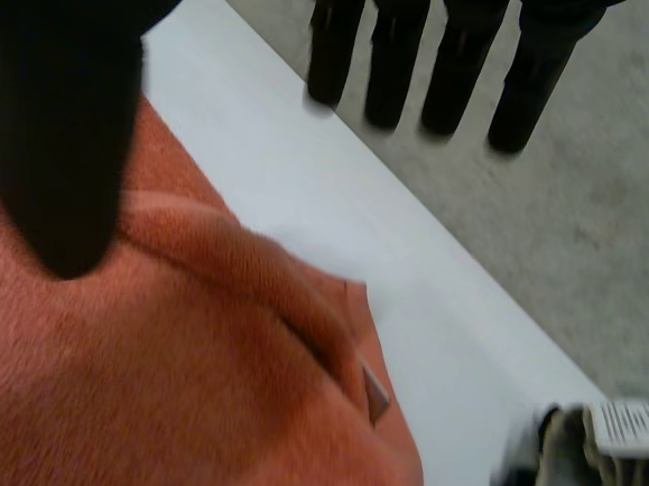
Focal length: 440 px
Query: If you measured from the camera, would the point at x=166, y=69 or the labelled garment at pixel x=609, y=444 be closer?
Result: the labelled garment at pixel x=609, y=444
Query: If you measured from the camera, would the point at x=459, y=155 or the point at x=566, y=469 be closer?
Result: the point at x=566, y=469
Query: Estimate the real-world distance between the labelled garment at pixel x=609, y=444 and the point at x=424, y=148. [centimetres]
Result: 40.9cm
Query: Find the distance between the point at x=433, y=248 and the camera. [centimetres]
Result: 48.9cm
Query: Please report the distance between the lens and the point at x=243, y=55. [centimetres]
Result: 54.0cm
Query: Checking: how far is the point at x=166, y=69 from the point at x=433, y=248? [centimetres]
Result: 32.6cm
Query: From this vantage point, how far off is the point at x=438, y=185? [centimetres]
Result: 55.5cm
